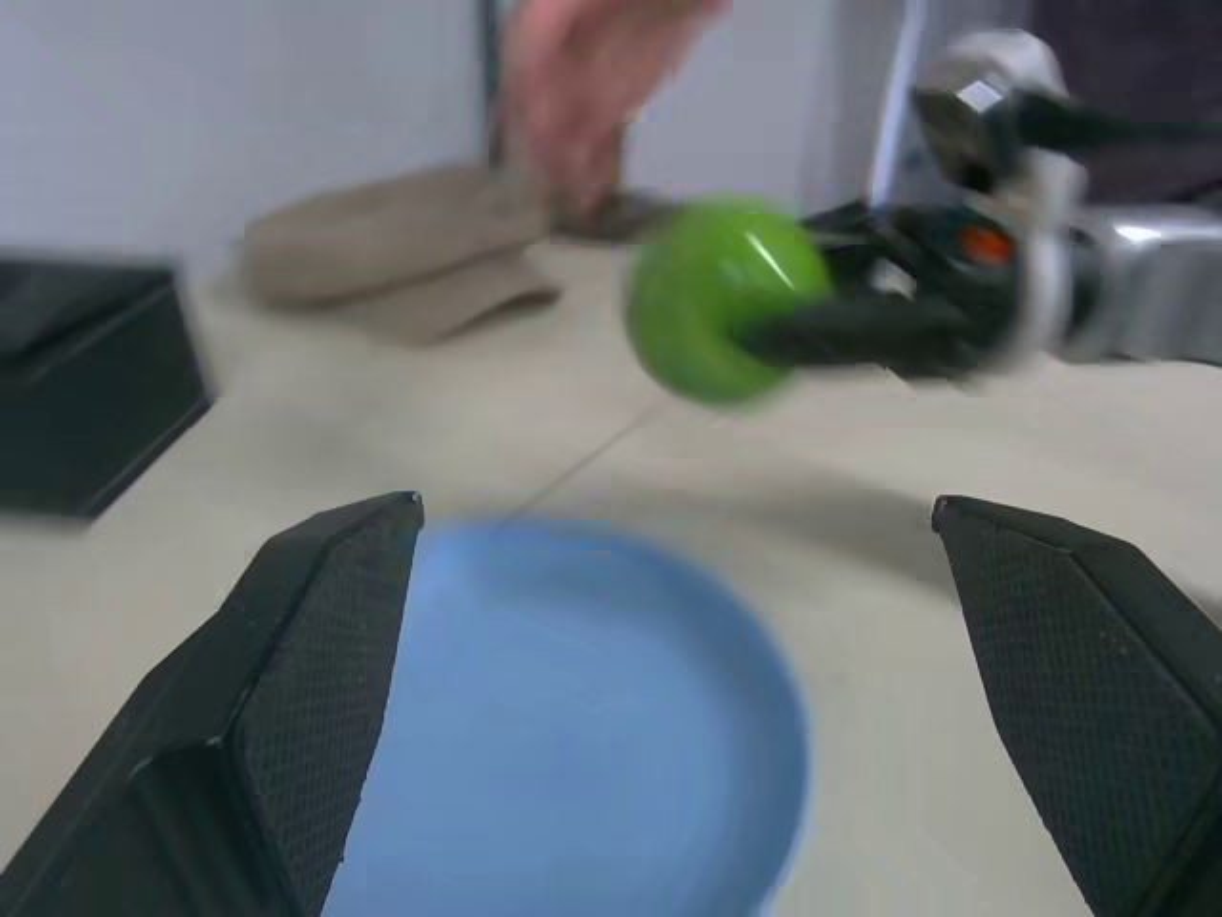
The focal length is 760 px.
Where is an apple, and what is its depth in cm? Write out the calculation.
Location: (715, 297)
Opposite edges: (674, 391), (767, 207)
Apparent span = √((767 - 674)² + (391 - 207)²) = 206 px
Actual span ≈ 6.7 cm
Depth = focal length × actual span / apparent span = 760 × 6.7 / 206 = 24.7 cm
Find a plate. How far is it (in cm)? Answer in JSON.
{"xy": [571, 744], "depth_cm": 25.1}
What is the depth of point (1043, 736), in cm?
7.8
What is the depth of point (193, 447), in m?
0.40
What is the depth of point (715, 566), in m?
0.33
